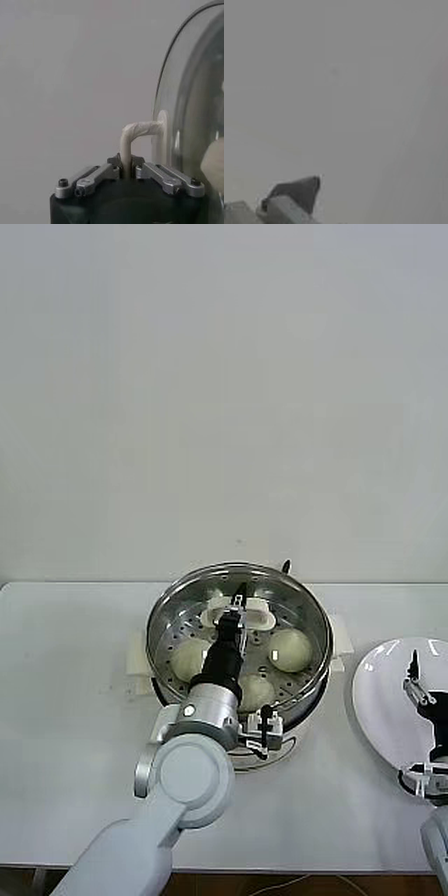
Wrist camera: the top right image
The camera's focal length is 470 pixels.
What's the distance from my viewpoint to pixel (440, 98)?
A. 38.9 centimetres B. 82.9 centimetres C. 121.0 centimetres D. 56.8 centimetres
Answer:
D
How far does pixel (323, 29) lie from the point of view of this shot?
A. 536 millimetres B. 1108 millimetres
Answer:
A
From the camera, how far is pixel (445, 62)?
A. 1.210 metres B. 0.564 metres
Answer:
B
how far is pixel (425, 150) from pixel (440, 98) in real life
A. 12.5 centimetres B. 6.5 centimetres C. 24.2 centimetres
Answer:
B
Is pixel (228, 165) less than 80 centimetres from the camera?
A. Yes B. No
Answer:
A
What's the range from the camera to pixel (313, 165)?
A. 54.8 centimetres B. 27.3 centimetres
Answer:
A
